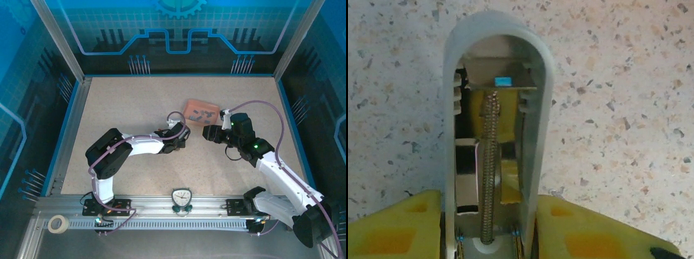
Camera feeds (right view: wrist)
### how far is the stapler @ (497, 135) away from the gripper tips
1.1in.

